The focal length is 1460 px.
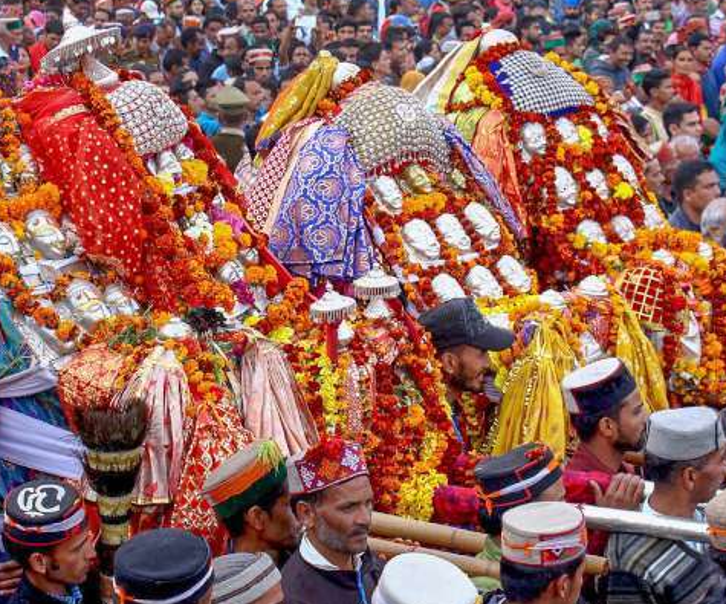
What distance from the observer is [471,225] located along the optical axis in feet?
22.6

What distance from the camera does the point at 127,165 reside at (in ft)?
19.4

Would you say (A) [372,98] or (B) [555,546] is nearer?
(B) [555,546]

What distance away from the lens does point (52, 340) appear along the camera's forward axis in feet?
18.4

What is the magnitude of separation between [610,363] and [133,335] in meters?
1.82

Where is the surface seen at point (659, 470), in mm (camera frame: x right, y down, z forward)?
(906, 514, 4458)

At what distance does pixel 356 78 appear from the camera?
7274mm

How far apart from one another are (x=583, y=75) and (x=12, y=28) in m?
7.57

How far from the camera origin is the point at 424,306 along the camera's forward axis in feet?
21.2

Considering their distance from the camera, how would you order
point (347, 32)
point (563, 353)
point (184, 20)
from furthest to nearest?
point (184, 20) > point (347, 32) > point (563, 353)

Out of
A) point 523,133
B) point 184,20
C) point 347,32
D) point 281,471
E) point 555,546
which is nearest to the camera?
point 555,546

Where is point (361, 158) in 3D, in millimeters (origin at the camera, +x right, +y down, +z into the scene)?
(-7, -667, 6813)

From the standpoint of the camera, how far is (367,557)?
4.18m

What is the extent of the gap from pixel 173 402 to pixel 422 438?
1046 mm

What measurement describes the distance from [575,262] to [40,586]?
370 cm

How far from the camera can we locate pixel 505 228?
703 cm

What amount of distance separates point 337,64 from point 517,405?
210 centimetres

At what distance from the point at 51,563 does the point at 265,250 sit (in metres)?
2.28

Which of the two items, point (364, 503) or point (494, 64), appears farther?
point (494, 64)

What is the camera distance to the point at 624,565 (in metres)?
4.18

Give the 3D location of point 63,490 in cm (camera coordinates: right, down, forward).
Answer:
(-89, 56, 438)

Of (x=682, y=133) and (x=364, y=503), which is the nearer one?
(x=364, y=503)

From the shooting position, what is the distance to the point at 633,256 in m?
7.20
